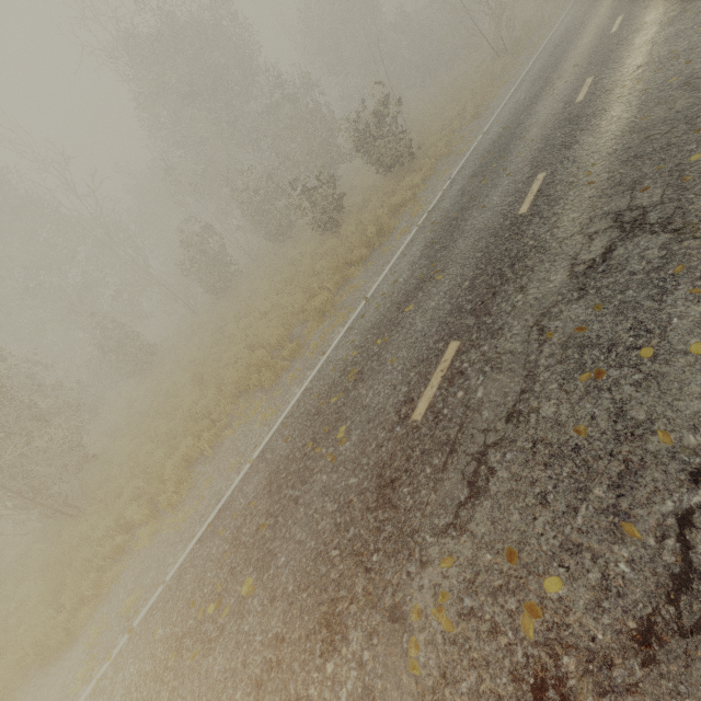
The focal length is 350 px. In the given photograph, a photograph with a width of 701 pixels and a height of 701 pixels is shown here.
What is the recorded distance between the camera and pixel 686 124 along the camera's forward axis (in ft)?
19.3

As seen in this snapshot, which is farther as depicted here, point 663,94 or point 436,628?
point 663,94

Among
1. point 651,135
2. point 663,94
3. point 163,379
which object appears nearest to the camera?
point 651,135

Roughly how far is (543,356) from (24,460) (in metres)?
15.4

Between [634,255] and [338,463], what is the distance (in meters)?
5.00

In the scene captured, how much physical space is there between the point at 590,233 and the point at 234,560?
24.4 ft

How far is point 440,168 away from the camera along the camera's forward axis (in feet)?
45.4

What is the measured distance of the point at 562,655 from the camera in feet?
8.41

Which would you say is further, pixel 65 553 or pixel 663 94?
pixel 65 553

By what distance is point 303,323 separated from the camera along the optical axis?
37.3 feet

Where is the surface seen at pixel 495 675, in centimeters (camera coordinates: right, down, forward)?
(112, 250, 270)

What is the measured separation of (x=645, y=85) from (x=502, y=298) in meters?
6.56

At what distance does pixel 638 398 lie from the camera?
11.3 ft

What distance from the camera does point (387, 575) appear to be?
372cm

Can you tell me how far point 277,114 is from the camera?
21.8 metres

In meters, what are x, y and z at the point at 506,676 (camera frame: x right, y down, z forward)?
(1.18, 2.47, 2.66)

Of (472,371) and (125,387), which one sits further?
(125,387)

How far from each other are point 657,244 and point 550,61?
45.8 feet

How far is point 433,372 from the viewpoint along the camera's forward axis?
545 centimetres

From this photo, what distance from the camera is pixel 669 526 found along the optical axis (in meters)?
2.70

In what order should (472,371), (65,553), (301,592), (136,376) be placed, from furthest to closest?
(136,376)
(65,553)
(472,371)
(301,592)

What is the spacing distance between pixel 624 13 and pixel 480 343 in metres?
15.0

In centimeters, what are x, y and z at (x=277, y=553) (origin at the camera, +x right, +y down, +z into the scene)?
(-102, 284, 489)
